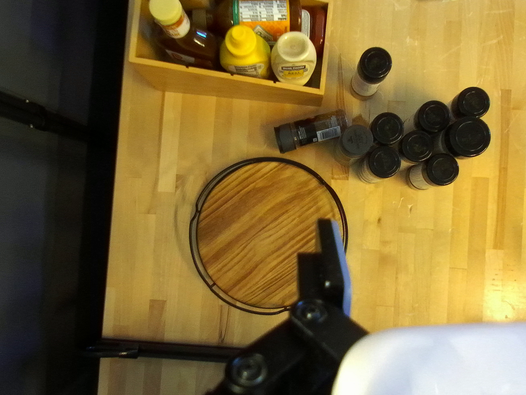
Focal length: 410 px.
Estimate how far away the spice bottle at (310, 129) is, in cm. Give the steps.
True span ≈ 11.5 cm
Endpoints: (276, 140), (347, 119)
Apparent span = √((347 - 276)² + (140 - 119)²) = 74 px
Depth = focal length × true span / apparent span = 410 × 11.5 / 74 = 63.7 cm
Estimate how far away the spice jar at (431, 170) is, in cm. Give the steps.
True span ≈ 3.9 cm
Endpoints: (429, 158), (435, 186)
Apparent span = √((435 - 429)² + (186 - 158)²) = 29 px
Depth = focal length × true span / apparent span = 410 × 3.9 / 29 = 55.1 cm
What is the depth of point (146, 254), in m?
0.675
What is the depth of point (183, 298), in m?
0.671
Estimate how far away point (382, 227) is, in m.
0.667
